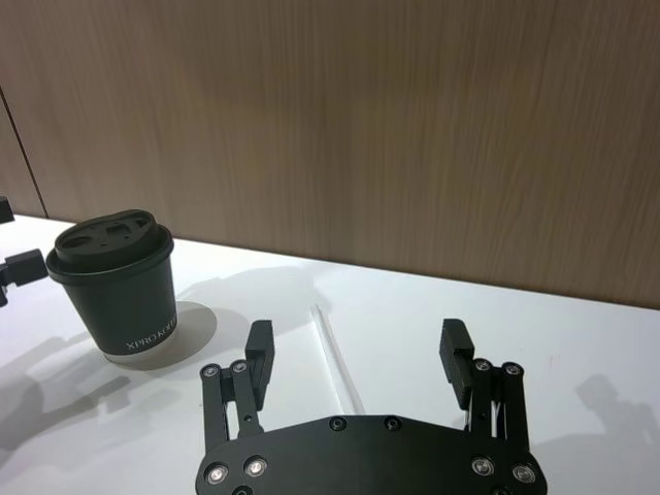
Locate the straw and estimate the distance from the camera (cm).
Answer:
(327, 347), 34.5 cm

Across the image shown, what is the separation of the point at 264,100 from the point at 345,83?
0.089 m

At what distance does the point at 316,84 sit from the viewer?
0.388 meters

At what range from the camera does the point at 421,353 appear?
13.37 inches

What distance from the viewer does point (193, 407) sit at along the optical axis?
0.292 metres

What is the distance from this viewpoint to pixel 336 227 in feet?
1.492

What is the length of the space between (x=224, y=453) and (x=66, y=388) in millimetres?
273

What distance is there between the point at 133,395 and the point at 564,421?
1.024 feet

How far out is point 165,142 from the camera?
0.475m

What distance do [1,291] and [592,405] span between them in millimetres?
411

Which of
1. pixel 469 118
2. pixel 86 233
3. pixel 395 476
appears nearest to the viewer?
pixel 395 476

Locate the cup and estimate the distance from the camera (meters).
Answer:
[118, 289], 0.289 meters

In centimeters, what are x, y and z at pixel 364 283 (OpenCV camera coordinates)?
(3.5, 3.8, 43.4)

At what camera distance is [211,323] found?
14.90 inches

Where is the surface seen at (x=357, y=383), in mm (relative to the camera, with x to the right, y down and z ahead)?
(20, 105, 312)

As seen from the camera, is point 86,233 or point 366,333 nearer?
point 86,233

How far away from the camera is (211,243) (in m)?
0.525

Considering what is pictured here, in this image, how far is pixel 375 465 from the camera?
0.103 m

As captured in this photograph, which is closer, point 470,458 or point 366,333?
point 470,458
